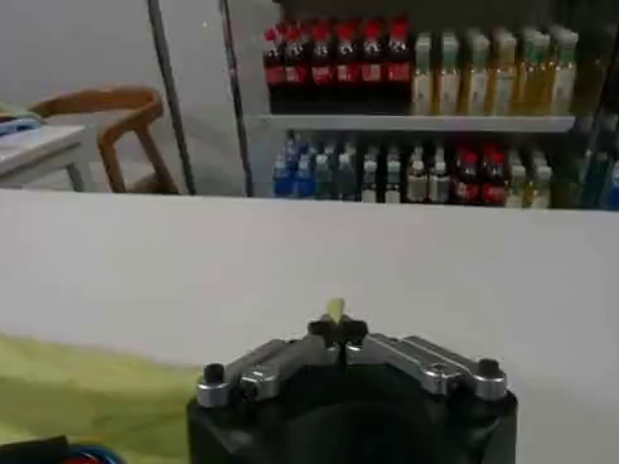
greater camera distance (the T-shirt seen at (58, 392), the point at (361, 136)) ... The point at (361, 136).
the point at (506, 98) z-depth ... 110.8 centimetres.
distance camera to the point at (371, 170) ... 129.6 centimetres.
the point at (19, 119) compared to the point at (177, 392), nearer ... The point at (177, 392).
